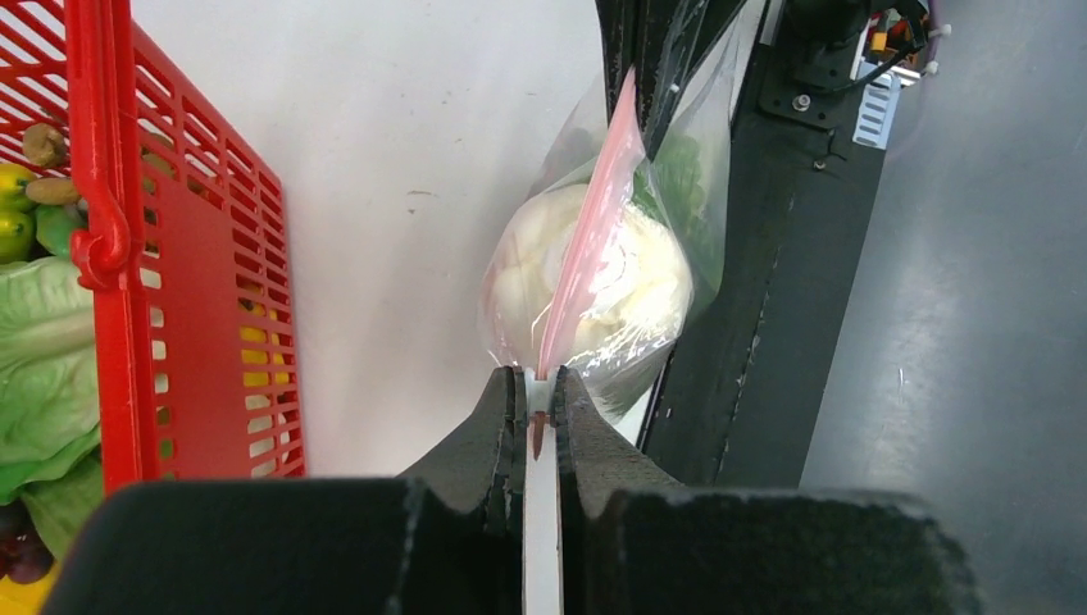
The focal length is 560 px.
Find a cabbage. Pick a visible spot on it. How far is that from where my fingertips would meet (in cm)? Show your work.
Where the fingertips would meet: at (545, 381), depth ~ 14.9 cm
Cabbage: at (50, 434), depth ~ 30.4 cm
Ahead = object depth - fingertip depth = 30.4 - 14.9 = 15.5 cm
Right of the fingertips ~ -27.6 cm
Down from the fingertips ~ 4.9 cm
Total distance = sqrt(ahead**2 + right**2 + down**2) = sqrt(15.5**2 + (-27.6)**2 + 4.9**2) = 32.0 cm
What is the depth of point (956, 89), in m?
0.48
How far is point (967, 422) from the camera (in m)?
0.46
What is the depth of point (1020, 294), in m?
0.47
